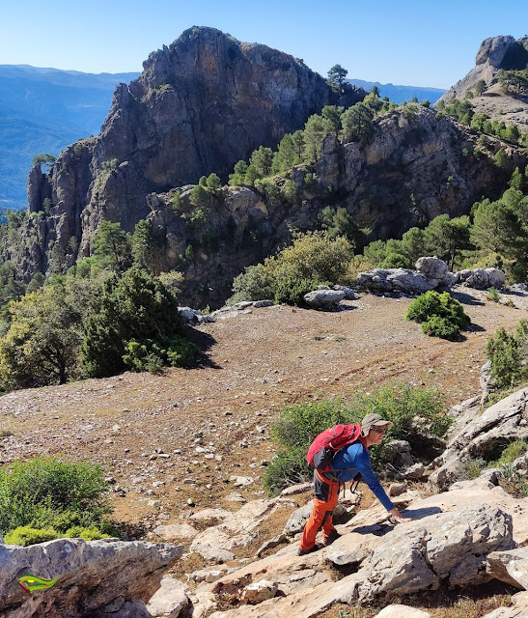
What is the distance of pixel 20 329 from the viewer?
2092 cm

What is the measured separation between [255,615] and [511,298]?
80.6 ft

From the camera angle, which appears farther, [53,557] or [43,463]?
[43,463]

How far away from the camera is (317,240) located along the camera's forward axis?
30.6 meters

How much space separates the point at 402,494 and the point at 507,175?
222 feet

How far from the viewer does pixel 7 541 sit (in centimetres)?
462

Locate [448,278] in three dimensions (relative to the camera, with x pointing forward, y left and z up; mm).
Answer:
(26547, -11155, 1840)

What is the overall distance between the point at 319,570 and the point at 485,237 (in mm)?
37242

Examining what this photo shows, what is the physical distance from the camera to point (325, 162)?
6650 centimetres

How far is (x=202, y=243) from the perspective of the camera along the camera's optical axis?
215 feet

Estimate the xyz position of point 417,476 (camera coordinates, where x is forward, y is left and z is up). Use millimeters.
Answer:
(7254, -2537, -2769)

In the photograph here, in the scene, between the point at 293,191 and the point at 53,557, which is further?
the point at 293,191

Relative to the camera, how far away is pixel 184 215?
65.8 metres

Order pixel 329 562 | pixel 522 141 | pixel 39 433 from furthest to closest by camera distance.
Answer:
pixel 522 141
pixel 39 433
pixel 329 562

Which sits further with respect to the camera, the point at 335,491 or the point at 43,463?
the point at 43,463

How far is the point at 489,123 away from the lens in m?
68.4

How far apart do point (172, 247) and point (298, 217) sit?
19.4 m

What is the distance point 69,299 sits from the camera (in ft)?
78.1

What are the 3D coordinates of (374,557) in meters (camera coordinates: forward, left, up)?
(4.30, -1.08, -2.43)

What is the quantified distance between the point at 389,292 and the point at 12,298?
65.5 m

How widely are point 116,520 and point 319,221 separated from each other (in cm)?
5949

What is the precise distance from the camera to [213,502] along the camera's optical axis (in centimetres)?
845

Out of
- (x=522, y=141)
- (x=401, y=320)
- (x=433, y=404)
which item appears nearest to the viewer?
(x=433, y=404)
